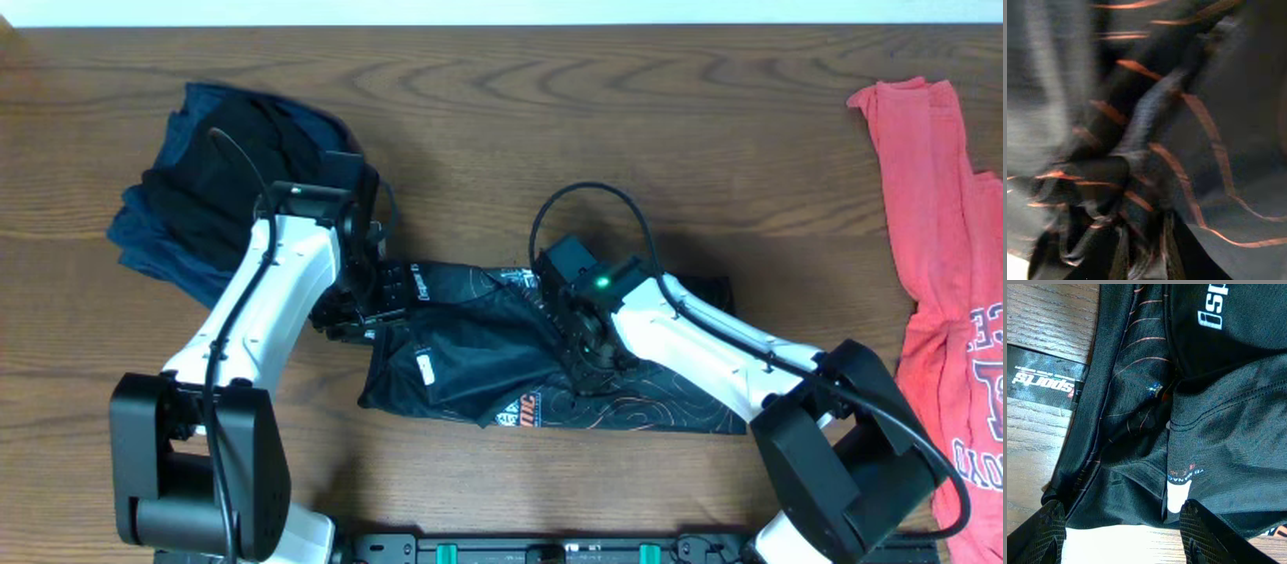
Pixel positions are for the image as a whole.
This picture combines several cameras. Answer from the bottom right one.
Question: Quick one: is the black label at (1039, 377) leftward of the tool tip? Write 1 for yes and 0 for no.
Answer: 1

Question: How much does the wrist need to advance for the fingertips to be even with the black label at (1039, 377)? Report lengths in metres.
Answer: 0.068 metres

